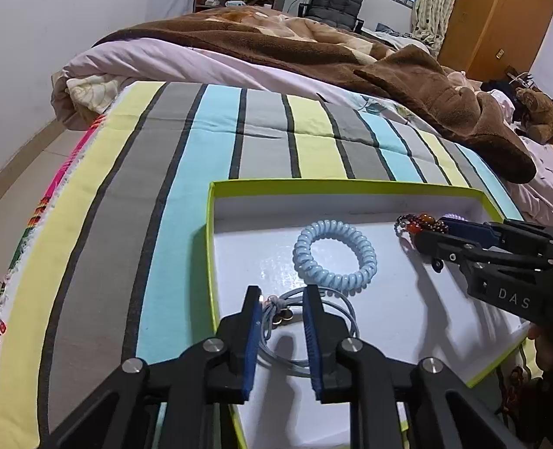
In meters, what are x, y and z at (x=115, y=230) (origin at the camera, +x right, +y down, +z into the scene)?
(-0.106, 0.004, 0.154)

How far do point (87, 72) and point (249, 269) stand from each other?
0.55 m

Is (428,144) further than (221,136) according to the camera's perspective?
Yes

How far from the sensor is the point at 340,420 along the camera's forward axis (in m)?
0.11

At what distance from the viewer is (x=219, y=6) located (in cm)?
165.3

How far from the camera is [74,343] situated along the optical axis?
103 millimetres

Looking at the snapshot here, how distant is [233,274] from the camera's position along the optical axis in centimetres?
15.4

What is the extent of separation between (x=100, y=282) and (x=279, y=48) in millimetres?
644

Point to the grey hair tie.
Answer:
(267, 323)

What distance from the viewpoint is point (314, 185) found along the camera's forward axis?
17.5 cm

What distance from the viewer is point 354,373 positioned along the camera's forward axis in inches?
2.50

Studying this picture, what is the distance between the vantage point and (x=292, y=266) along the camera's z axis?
0.16 meters

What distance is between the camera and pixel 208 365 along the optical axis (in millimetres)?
66

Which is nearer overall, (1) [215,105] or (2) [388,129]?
(1) [215,105]

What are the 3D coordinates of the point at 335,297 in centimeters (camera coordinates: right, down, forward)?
(3.5, 4.4, 15.5)

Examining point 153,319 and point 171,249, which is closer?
point 153,319

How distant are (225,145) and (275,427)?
0.22 meters

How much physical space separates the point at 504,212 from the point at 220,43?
0.64m
